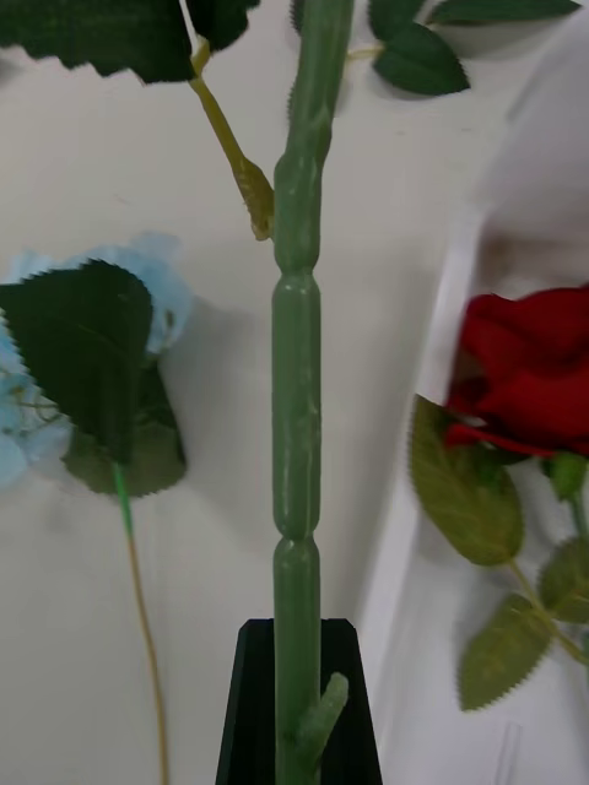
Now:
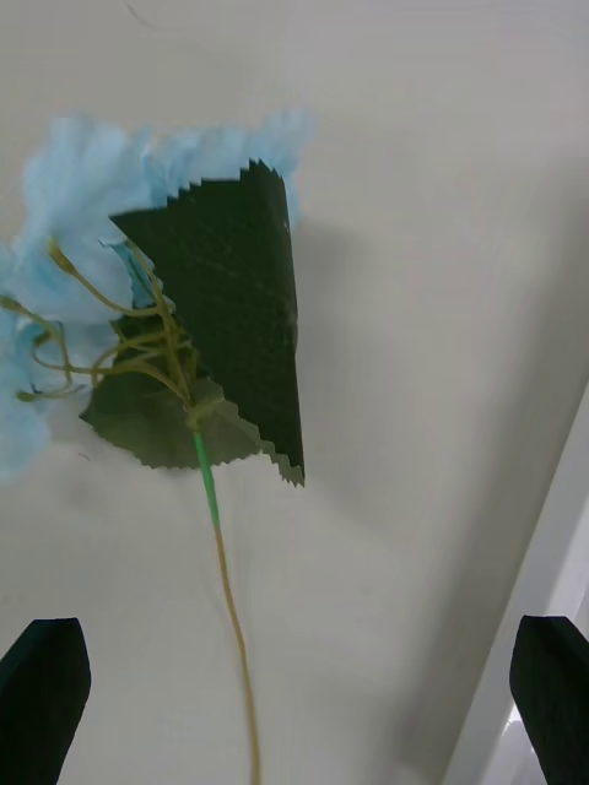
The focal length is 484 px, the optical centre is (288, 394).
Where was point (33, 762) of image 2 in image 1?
on the gripper
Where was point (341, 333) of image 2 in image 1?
[236, 385]
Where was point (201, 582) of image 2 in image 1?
[131, 597]
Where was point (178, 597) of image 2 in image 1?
[113, 611]
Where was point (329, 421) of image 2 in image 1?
[228, 456]
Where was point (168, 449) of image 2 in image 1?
[114, 482]
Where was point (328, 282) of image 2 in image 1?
[227, 349]
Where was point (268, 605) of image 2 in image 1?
[180, 621]
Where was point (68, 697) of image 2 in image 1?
on the gripper
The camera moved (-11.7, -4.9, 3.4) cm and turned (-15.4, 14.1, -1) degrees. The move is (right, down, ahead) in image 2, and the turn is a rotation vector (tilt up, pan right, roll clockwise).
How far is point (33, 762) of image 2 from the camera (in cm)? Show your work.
Match in image 1: it moves with the camera, so can't triangulate
Estimated depth ≈ 7.8 cm
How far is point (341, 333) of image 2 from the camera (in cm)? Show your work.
Match in image 1: (236, 385)
Lens distortion: small
Corrected for the turn = (236, 385) rotated by (15.4, -14.1, 1) degrees = (105, 243)
Disparity in x = 105 - 341 = -236 px
Pixels from centre = 105 - 288 = -183 px
Depth = (focal length · move right - pixels from centre · move ahead) / disparity = (484 · (-11.7) - (-183) · 3.4) / (-236) = (-5662.8 - (-622.2)) / (-236) = -5040.6 / (-236) = 21.4 cm
